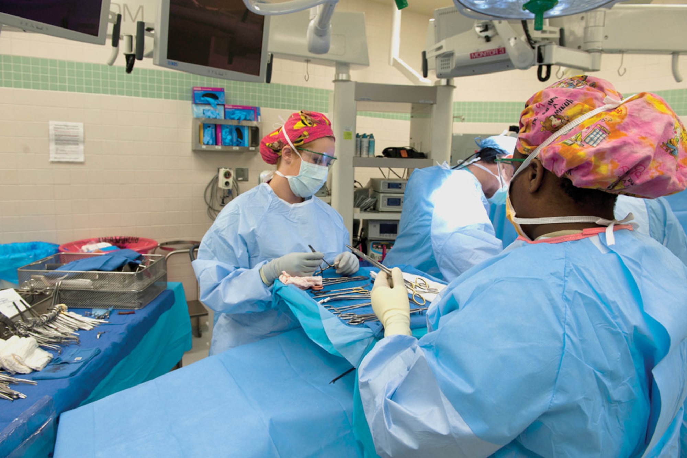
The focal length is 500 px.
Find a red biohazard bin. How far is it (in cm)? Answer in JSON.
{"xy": [114, 241], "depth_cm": 249.4}
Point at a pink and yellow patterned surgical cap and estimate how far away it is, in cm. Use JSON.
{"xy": [296, 133], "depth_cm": 144.8}
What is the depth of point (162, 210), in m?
2.70
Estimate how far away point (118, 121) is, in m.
2.52
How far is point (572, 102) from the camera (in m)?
0.75
